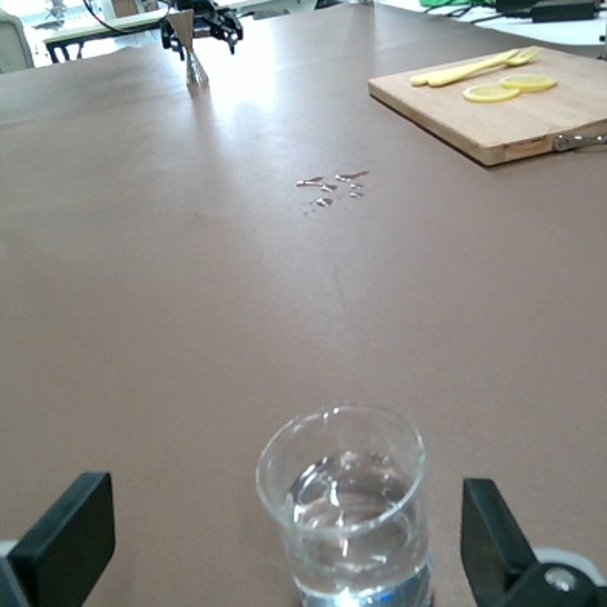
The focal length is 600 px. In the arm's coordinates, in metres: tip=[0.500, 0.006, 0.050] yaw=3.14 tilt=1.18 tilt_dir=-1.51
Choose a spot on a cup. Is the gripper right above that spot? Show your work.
Cup: pixel (339, 473)
Spot straight below the gripper: (298, 508)
Gap right in the image ≈ 0.009 m
Gap up in the image ≈ 0.035 m
Image right, in the arm's axes = (cos(yaw), sin(yaw)) = (cos(3.14), sin(3.14)) = (-1.000, 0.002)
Image up, in the arm's axes = (-sin(yaw), cos(yaw)) = (-0.002, -1.000)
Move = gap right × image right + gap up × image up = 0.009 × (-1.000, 0.002) + 0.035 × (-0.002, -1.000) = (-0.009, -0.035) m
New position = tip + move = (0.500, 0.006) + (-0.009, -0.035) = (0.491, -0.029) m
Distance to move = √((-0.009)² + (-0.035)²) = 0.036 m
Lined up (within 0.02 m)? 0.036 ≥ 0.02, so no
